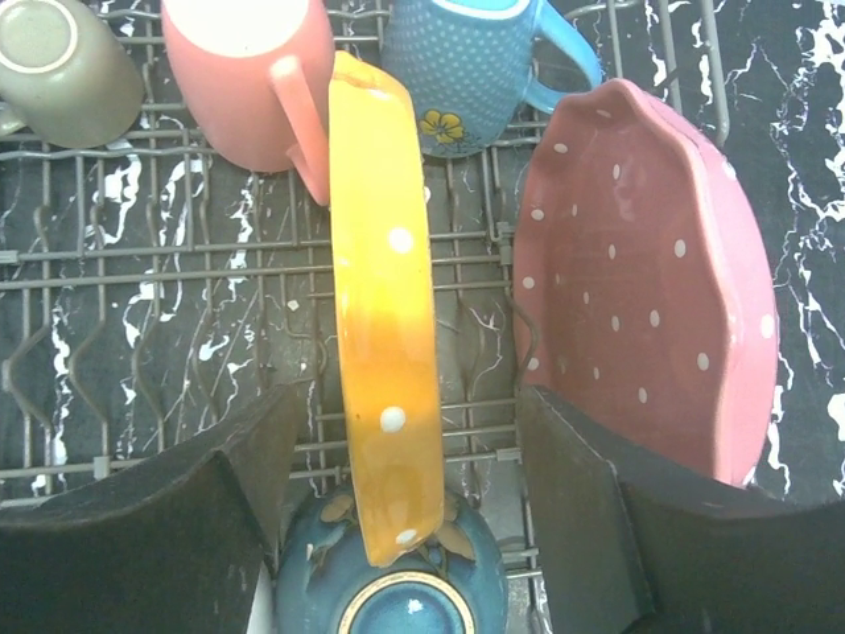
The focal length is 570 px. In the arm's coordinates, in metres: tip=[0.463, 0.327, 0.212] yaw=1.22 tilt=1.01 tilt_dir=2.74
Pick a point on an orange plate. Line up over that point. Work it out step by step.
Orange plate: pixel (379, 221)
Spot straight below the gripper: (407, 396)
Gap right in the image: about -0.008 m
Gap up in the image: about 0.044 m
Image right, in the arm's axes = (cos(yaw), sin(yaw)) = (cos(1.22), sin(1.22)) = (0.344, 0.939)
Image up, in the arm's axes = (-sin(yaw), cos(yaw)) = (-0.939, 0.344)
Move = gap right * image right + gap up * image up = -0.008 * (0.344, 0.939) + 0.044 * (-0.939, 0.344) = (-0.044, 0.008) m
New position = tip + move = (0.463, 0.327) + (-0.044, 0.008) = (0.419, 0.335) m
Distance to move = sqrt((-0.044)^2 + 0.008^2) = 0.045 m
Lined up before the move (within 0.02 m)? 0.045 >= 0.02, so no
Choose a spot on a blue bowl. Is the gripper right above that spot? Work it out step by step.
Blue bowl: pixel (435, 593)
Spot straight below the gripper: (407, 396)
Gap right in the image: about 0.021 m
Gap up in the image: about -0.084 m
Image right, in the arm's axes = (cos(yaw), sin(yaw)) = (cos(1.22), sin(1.22)) = (0.344, 0.939)
Image up, in the arm's axes = (-sin(yaw), cos(yaw)) = (-0.939, 0.344)
Move = gap right * image right + gap up * image up = 0.021 * (0.344, 0.939) + (-0.084) * (-0.939, 0.344) = (0.086, -0.009) m
New position = tip + move = (0.463, 0.327) + (0.086, -0.009) = (0.549, 0.318) m
Distance to move = sqrt(0.086^2 + (-0.009)^2) = 0.086 m
Lined up (within 0.02 m)? 0.086 >= 0.02, so no
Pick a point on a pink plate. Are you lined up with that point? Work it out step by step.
Pink plate: pixel (644, 293)
Spot straight below the gripper: (407, 396)
Gap right in the image: about 0.093 m
Gap up in the image: about 0.038 m
Image right, in the arm's axes = (cos(yaw), sin(yaw)) = (cos(1.22), sin(1.22)) = (0.344, 0.939)
Image up, in the arm's axes = (-sin(yaw), cos(yaw)) = (-0.939, 0.344)
Move = gap right * image right + gap up * image up = 0.093 * (0.344, 0.939) + 0.038 * (-0.939, 0.344) = (-0.004, 0.100) m
New position = tip + move = (0.463, 0.327) + (-0.004, 0.100) = (0.459, 0.427) m
Distance to move = sqrt((-0.004)^2 + 0.100^2) = 0.100 m
Lined up (within 0.02 m)? 0.100 >= 0.02, so no
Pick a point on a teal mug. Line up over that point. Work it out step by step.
Teal mug: pixel (457, 45)
Spot straight below the gripper: (407, 396)
Gap right in the image: about 0.030 m
Gap up in the image: about 0.157 m
Image right, in the arm's axes = (cos(yaw), sin(yaw)) = (cos(1.22), sin(1.22)) = (0.344, 0.939)
Image up, in the arm's axes = (-sin(yaw), cos(yaw)) = (-0.939, 0.344)
Move = gap right * image right + gap up * image up = 0.030 * (0.344, 0.939) + 0.157 * (-0.939, 0.344) = (-0.137, 0.082) m
New position = tip + move = (0.463, 0.327) + (-0.137, 0.082) = (0.326, 0.409) m
Distance to move = sqrt((-0.137)^2 + 0.082^2) = 0.160 m
Lined up before the move (within 0.02 m)? 0.160 >= 0.02, so no
